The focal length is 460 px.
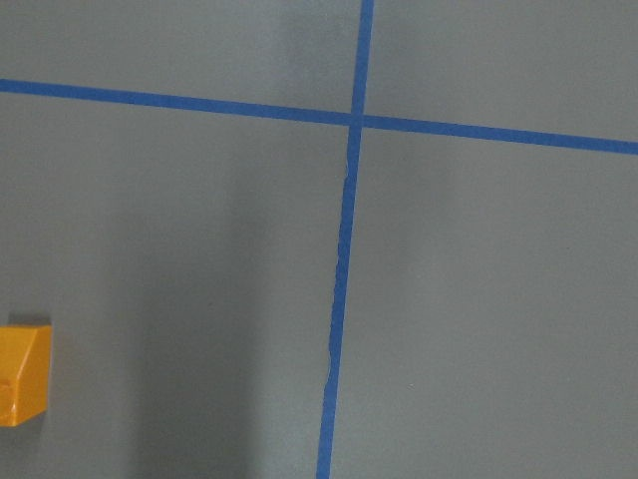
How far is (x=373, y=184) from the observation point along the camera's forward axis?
36.5cm

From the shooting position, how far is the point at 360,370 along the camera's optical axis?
14.06 inches

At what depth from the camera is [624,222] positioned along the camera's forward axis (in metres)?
0.37

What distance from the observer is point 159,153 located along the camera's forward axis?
36.0 centimetres

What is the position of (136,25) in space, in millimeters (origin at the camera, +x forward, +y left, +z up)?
(365, 146, 168)

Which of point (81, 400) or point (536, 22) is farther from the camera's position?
point (536, 22)

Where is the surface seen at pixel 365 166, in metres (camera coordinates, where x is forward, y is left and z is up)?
(0.366, -0.036, 0.057)

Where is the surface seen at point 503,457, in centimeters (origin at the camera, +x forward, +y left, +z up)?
(35.8, -14.3, -17.1)

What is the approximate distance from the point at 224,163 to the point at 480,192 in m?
0.20

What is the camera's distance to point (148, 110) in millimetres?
362

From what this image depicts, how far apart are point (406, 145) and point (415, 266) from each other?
0.10 metres

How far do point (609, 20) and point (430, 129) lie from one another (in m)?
0.18

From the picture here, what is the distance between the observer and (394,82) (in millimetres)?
370

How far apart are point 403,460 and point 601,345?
181mm

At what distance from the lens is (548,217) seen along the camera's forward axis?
36.9 cm

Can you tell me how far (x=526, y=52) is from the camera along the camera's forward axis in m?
0.38

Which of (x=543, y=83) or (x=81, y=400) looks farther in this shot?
(x=543, y=83)

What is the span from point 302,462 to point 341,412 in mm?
48

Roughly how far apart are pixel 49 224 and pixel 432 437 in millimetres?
338

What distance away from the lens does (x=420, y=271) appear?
0.36 m
